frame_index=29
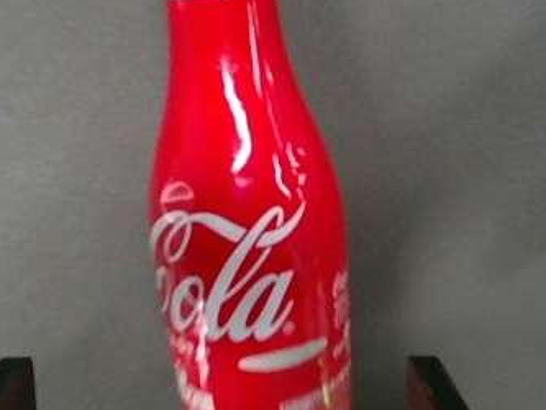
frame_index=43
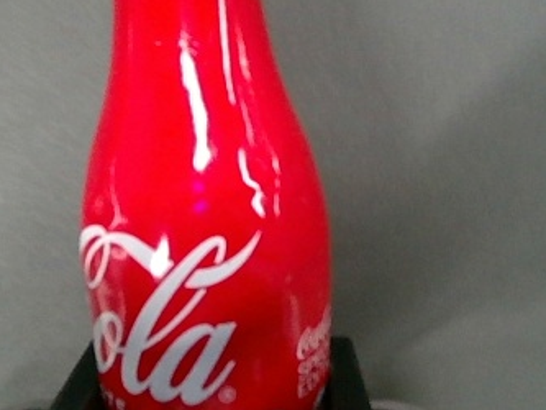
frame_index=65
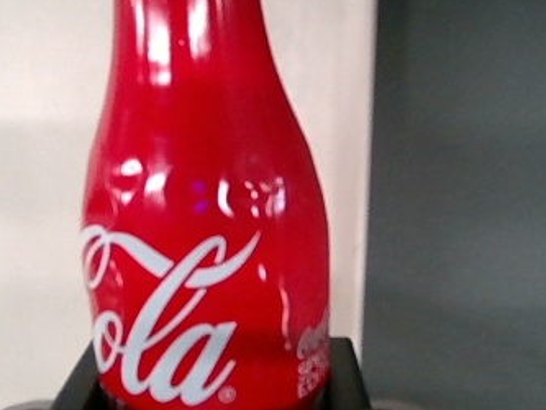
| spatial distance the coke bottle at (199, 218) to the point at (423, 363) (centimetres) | 15.9 |
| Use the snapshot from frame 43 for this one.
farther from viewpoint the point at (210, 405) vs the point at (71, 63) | point at (71, 63) |
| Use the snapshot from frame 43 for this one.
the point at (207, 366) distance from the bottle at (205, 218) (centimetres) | 2.7 |
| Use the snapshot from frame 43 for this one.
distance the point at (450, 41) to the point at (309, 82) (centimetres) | 3.6 |
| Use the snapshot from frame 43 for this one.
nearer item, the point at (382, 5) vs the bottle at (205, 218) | bottle at (205, 218) |
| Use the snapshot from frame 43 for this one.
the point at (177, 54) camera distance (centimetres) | 10.1 |
